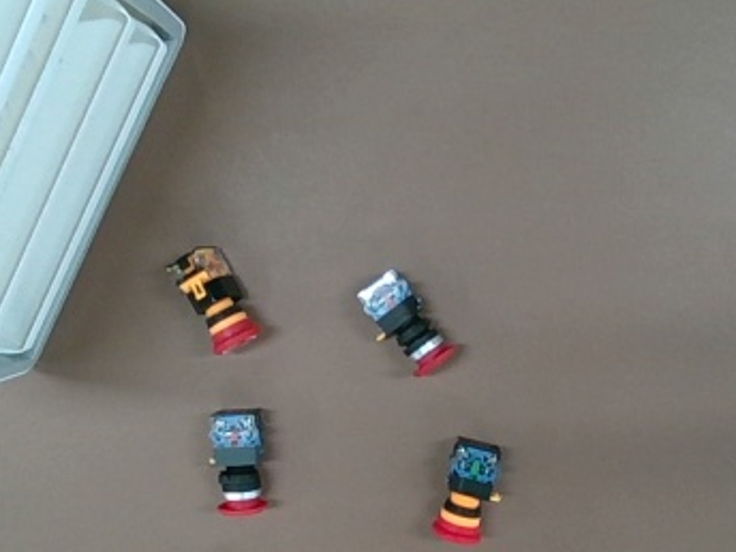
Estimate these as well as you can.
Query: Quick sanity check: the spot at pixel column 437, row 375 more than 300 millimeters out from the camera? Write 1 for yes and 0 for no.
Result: 1
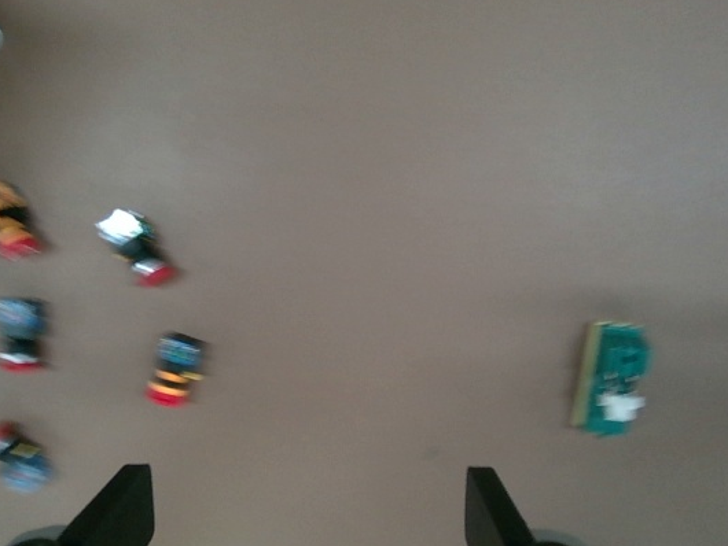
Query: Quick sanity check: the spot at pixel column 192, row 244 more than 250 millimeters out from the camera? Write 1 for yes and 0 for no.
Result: 1
